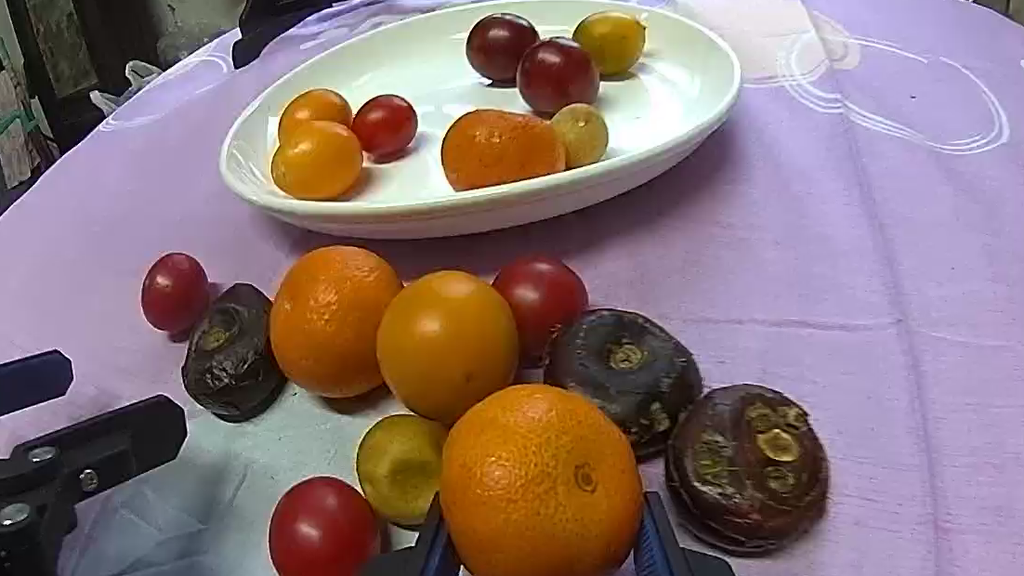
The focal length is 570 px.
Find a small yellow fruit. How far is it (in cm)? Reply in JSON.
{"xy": [579, 123], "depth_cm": 20.8}
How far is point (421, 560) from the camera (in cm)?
9.3
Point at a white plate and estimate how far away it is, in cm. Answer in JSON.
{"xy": [682, 88], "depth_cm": 25.9}
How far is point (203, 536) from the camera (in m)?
0.145
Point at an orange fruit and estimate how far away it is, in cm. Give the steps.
Position in the image: (543, 491)
Endpoints: (446, 519), (636, 465)
Apparent size = √((636 − 446)² + (519 − 465)²) = 198 px
True size ≈ 3.8 cm
Distance from the camera = focal length × true size / apparent size = 570 × 3.8 / 198 = 10.9 cm
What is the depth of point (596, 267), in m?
0.198
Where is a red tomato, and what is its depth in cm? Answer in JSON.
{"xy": [321, 533], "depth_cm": 12.1}
